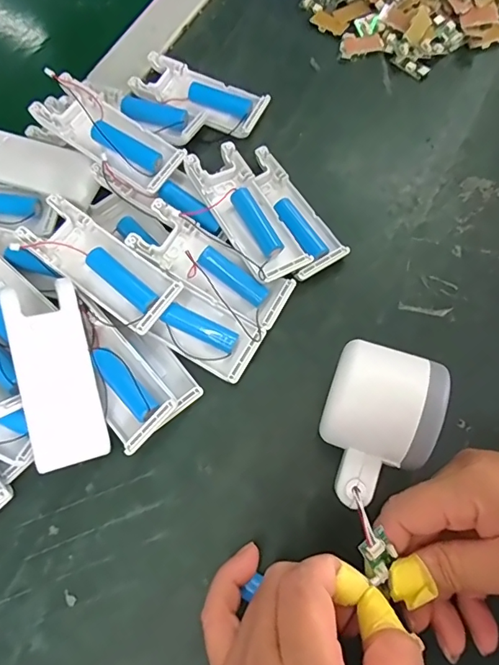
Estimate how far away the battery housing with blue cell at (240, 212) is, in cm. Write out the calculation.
Edge pixels: (190, 153), (276, 278)
True size ~ 10.2 cm
Size in pixels = sqrt((276 - 190)**2 + (278 - 153)**2) = 152 px
Focal length ~ 480 px
Distance from the camera = focal length * true size / size in pixels = 480 * 10.2 / 152 = 32.2 cm
